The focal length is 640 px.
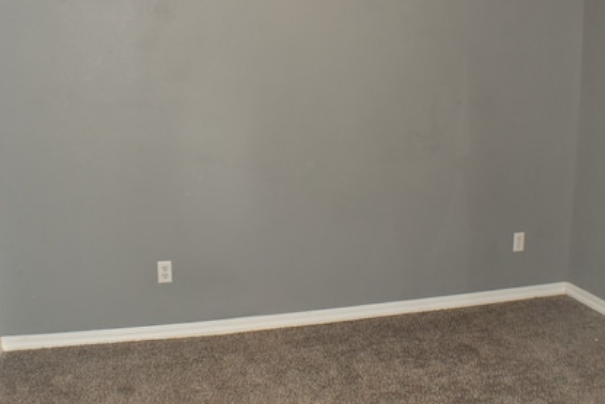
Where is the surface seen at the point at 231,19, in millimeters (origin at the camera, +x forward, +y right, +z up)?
(3287, -370, 949)

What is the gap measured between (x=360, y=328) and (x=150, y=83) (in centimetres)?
177

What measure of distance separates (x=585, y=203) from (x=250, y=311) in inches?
84.6

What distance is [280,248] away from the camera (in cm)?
362

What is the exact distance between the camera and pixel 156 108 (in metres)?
3.31

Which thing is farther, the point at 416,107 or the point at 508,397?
the point at 416,107

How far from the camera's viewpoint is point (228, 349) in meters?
3.44

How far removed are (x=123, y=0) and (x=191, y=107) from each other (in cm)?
62

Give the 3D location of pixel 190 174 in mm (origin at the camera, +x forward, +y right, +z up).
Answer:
(3410, -596, 149)

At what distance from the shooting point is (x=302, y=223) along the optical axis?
11.9 feet

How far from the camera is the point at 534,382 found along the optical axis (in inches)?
120

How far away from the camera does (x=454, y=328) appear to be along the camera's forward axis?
363 centimetres

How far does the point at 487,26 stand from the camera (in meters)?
3.60

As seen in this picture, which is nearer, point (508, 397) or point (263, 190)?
point (508, 397)

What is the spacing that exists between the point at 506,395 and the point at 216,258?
1.65 m

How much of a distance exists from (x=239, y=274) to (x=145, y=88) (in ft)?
3.73

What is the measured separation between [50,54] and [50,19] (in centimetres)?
17

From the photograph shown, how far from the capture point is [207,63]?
3302mm

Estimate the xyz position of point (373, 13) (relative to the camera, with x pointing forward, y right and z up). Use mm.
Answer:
(3444, 394, 1035)

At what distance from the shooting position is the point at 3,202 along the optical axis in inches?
128
